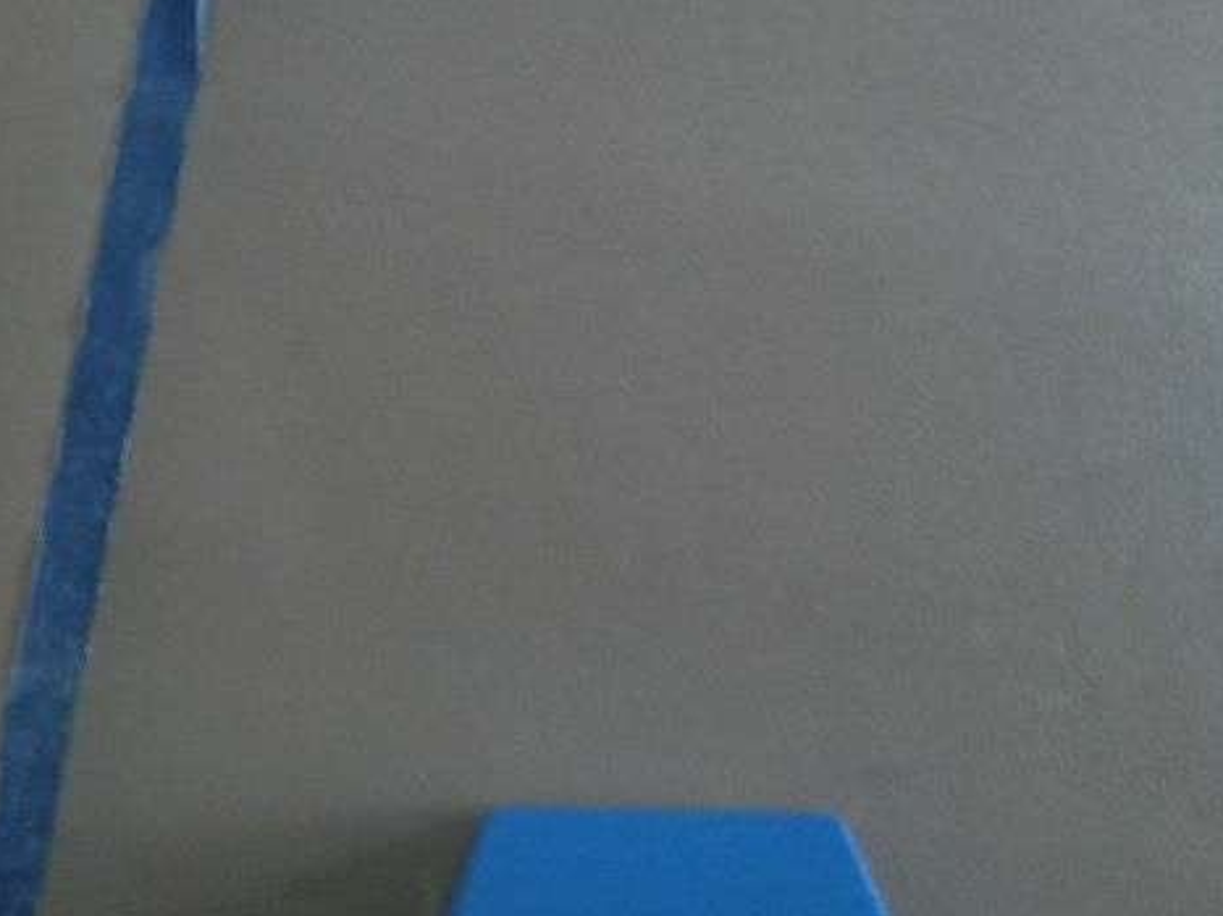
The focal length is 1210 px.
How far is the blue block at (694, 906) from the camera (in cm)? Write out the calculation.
Physical size ≈ 4.8 cm
Opposite edges: (452, 906), (883, 906)
Size in pixels = 883 - 452 = 431 px
Distance from the camera = focal length * physical size / size in pixels = 1210 * 4.8 / 431 = 13.5 cm
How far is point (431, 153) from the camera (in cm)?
17.0
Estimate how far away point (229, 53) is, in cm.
17.1
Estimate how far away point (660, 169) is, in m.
0.170
